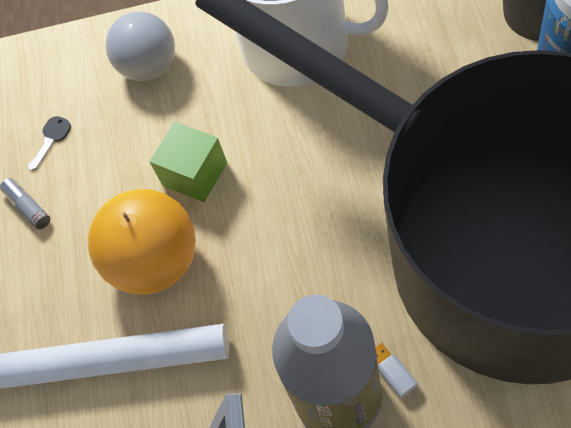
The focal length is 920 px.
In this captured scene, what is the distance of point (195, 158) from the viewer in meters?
0.70

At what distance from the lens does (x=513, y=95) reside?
652 mm

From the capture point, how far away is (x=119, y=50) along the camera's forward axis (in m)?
0.74

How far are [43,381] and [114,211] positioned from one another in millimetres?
132

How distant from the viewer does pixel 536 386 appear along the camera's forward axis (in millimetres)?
626

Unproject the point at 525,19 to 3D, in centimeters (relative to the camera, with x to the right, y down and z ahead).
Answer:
(19.2, -15.5, 72.8)

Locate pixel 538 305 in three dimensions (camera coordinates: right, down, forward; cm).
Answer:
(18.0, 6.5, 64.7)

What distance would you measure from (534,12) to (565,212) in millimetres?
162

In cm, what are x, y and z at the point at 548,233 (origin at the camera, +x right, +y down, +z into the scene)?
(19.4, 1.5, 67.0)

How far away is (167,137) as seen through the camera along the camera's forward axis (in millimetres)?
709

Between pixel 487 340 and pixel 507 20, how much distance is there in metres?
0.31

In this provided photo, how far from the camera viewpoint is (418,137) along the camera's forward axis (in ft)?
2.09

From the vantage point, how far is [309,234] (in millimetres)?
700

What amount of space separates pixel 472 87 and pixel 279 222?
0.18 metres

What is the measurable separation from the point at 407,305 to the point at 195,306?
158 mm

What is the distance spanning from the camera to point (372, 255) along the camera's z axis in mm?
686

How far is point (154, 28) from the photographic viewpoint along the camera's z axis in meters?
0.74
